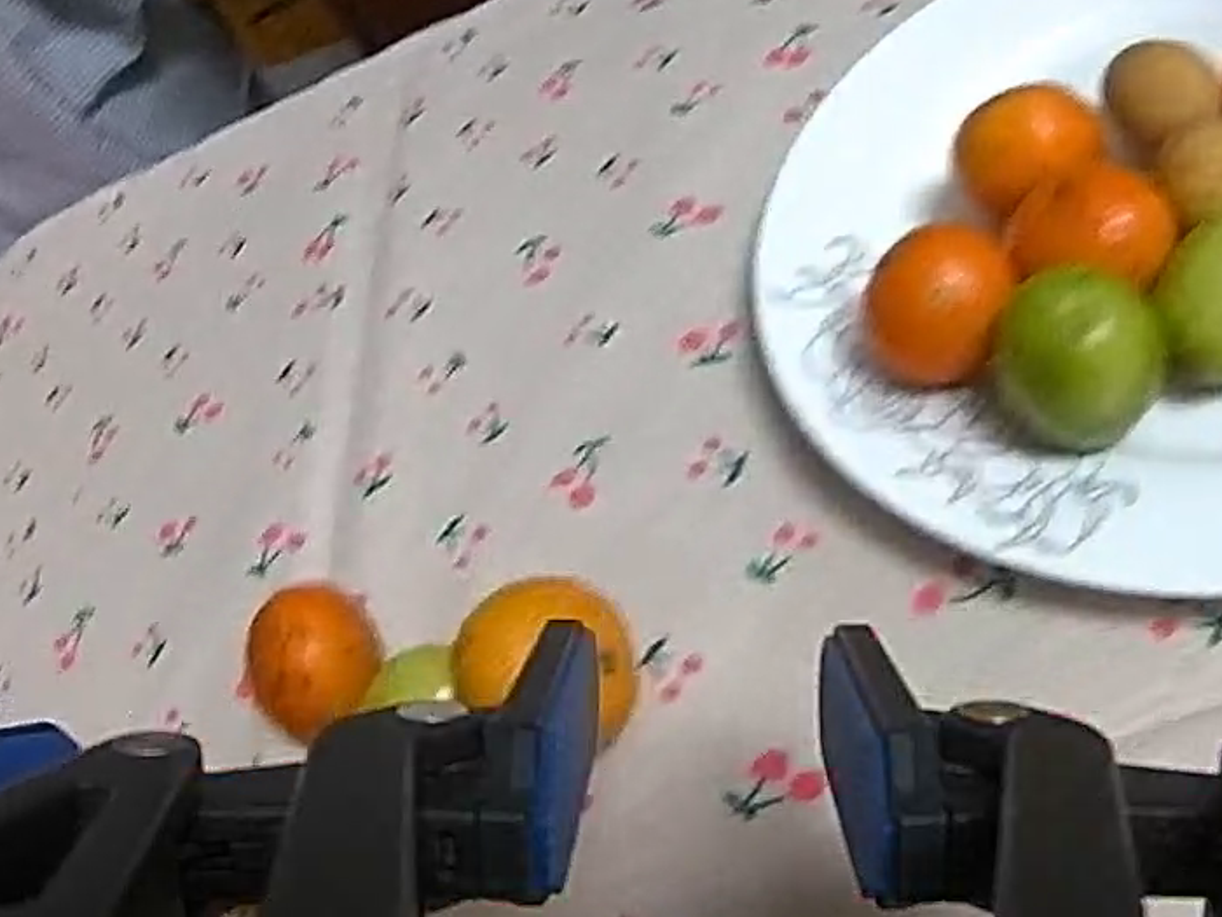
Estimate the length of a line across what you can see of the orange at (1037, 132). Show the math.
Physical size ≈ 3.1 cm
Edge pixels: (959, 179), (1088, 103)
Size in pixels = √((1088 − 959)² + (179 − 103)²) = 150 px
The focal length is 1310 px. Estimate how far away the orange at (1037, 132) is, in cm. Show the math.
Depth = focal length × physical size ÷ size in pixels = 1310 × 3.1 ÷ 150 = 27.1 cm
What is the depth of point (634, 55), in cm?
38.6
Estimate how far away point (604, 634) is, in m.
0.226
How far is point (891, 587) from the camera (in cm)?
23.1
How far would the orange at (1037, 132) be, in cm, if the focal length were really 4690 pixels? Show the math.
Depth = focal length × physical size ÷ size in pixels = 4690 × 3.1 ÷ 150 = 96.9 cm
